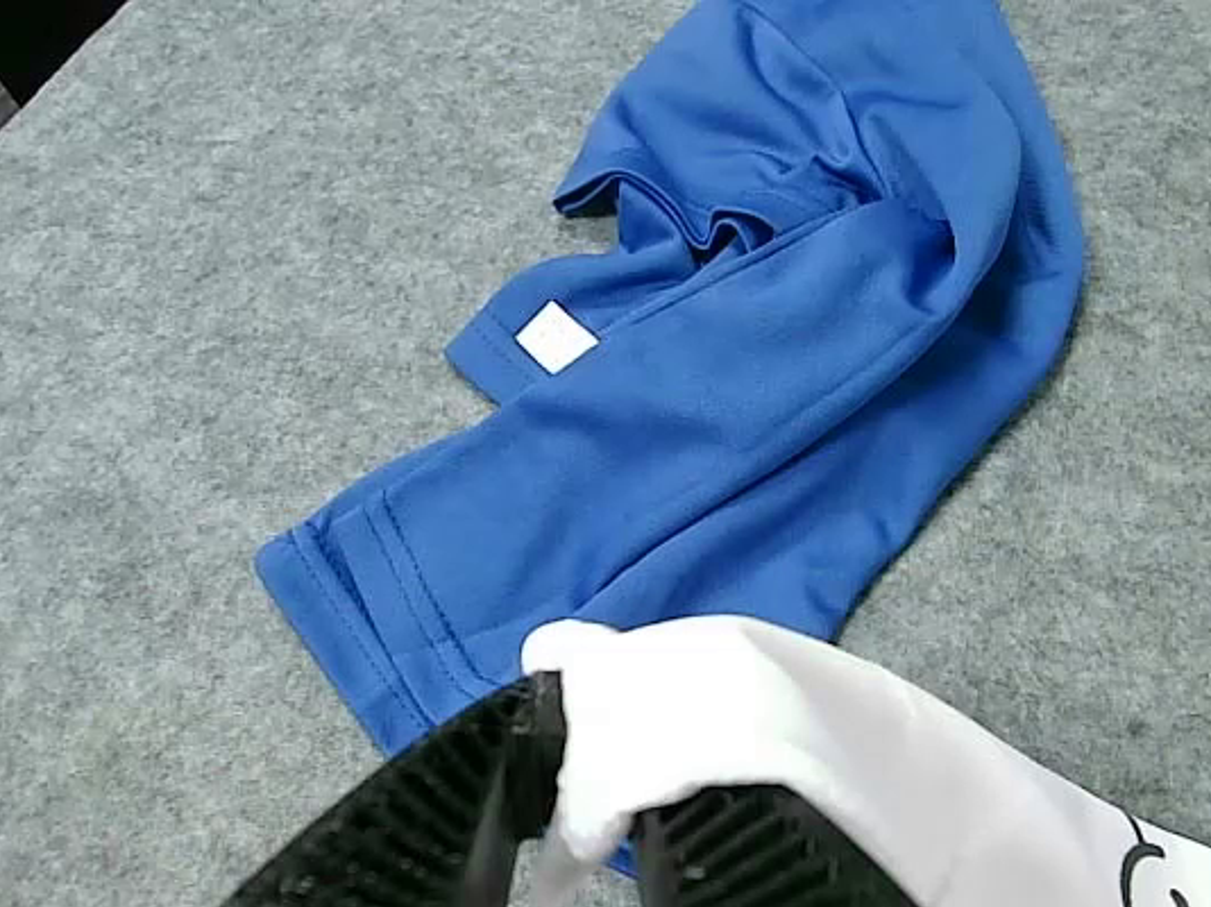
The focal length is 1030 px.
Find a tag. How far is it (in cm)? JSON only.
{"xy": [554, 338], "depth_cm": 30.2}
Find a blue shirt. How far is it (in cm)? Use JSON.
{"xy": [828, 363], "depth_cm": 26.0}
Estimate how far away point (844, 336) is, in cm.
26.2
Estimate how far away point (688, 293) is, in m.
0.277
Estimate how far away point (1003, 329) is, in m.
0.276
